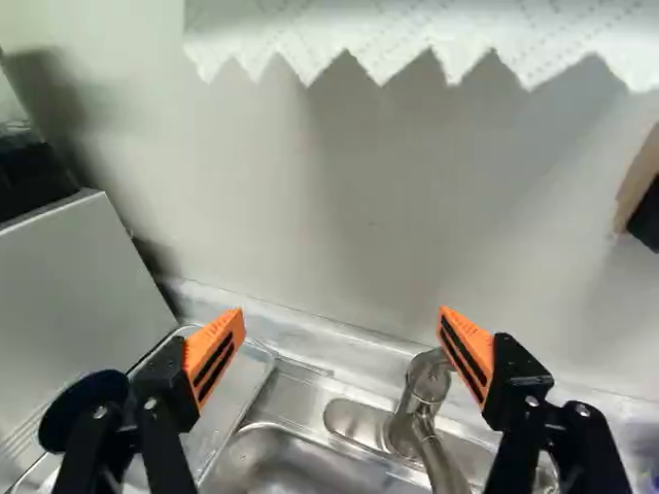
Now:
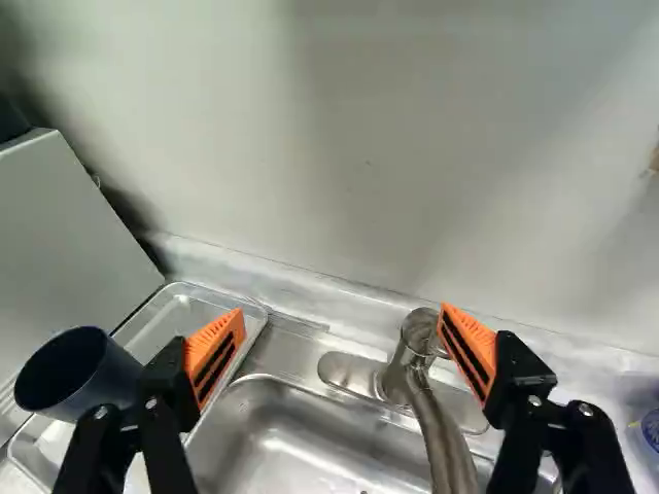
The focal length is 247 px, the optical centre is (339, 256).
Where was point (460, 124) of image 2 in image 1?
[449, 196]
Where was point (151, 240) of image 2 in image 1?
[169, 285]
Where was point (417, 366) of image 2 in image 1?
[423, 414]
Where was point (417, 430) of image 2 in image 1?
[426, 485]
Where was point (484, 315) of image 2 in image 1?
hidden
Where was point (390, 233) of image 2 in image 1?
[393, 282]
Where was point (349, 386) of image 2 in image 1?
[355, 437]
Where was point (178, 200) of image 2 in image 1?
[200, 249]
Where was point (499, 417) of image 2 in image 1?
on the gripper
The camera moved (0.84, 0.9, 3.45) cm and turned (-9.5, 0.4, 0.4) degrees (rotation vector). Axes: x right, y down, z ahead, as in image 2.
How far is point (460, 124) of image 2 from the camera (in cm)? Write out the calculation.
Same point in image 1: (449, 196)
Lens distortion: small
With the camera's turn undone = (449, 196) rotated by (9.5, -0.4, -0.4) degrees = (453, 150)
Parallax in y = 150 − 124 = 26 px
Pixels from centre = 150 − 256 = -106 px
Depth = (focal length × move down − pixels from centre × move ahead) / parallax = (247 × 0.9 − (-106) × 3.45) / 26 = (222.3 − (-365.7)) / 26 = 588 / 26 = 22.6 cm
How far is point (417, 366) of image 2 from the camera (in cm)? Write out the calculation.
Same point in image 1: (423, 414)
Lens distortion: small
With the camera's turn undone = (423, 414) rotated by (9.5, -0.4, -0.4) degrees = (415, 361)
Parallax in y = 361 − 366 = -5 px, too small to triangulate
Depth ≈ 27.6 cm
